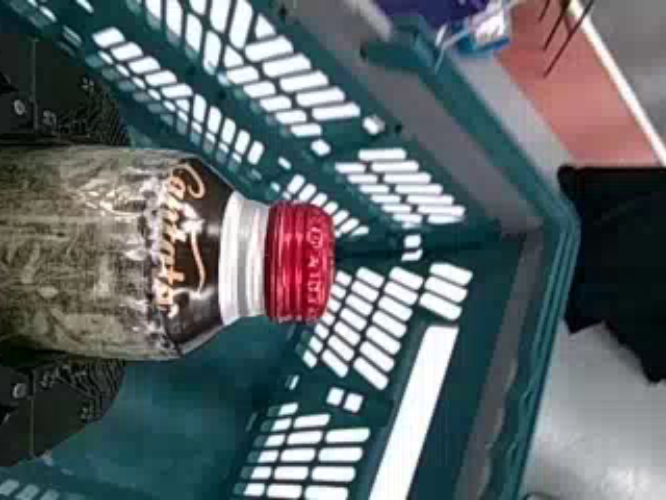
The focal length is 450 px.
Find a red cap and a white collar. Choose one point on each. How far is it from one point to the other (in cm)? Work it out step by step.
Red cap: pixel (300, 259), depth ≈ 14.7 cm
White collar: pixel (242, 257), depth ≈ 14.7 cm
Difference across the image ≈ 1.9 cm
Depth difference = 14.7 - 14.7 = 0.0 cm
Distance = √(difference across the image² + depth difference²) = √(1.9² + 0.0²) = 1.9 cm
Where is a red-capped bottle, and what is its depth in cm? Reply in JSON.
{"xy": [61, 251], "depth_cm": 14.0}
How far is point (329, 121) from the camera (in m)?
0.288
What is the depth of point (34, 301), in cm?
14.2
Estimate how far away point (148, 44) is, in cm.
29.0
